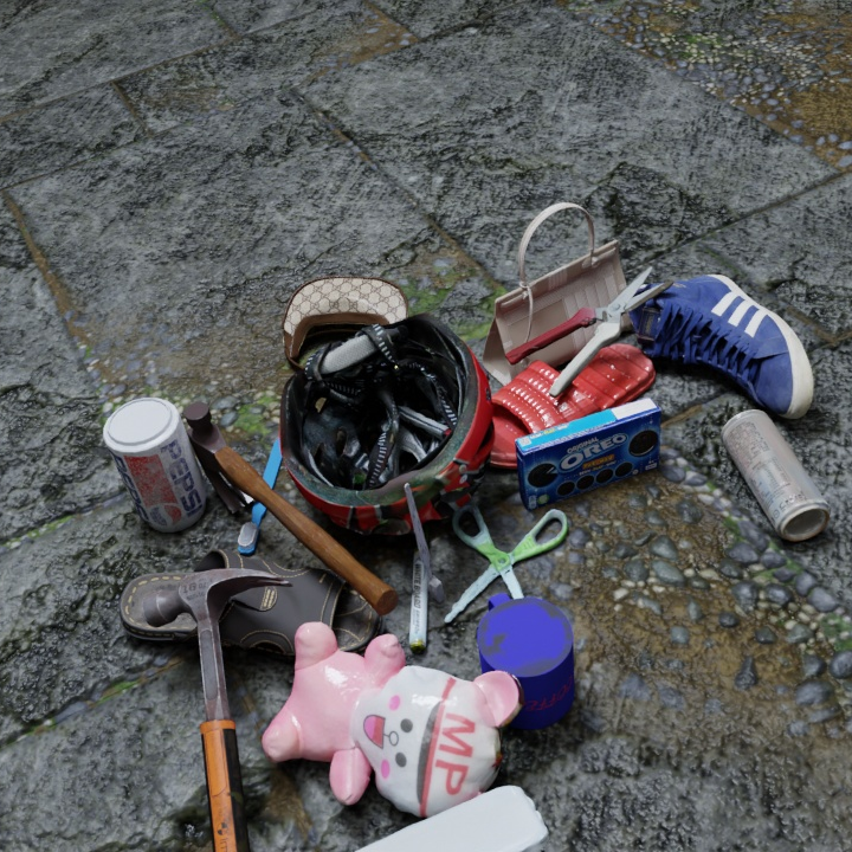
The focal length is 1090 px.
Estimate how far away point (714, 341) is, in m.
1.12
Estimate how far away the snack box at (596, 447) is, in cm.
109.7
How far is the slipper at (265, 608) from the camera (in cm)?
102.4
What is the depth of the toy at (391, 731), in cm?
90.4
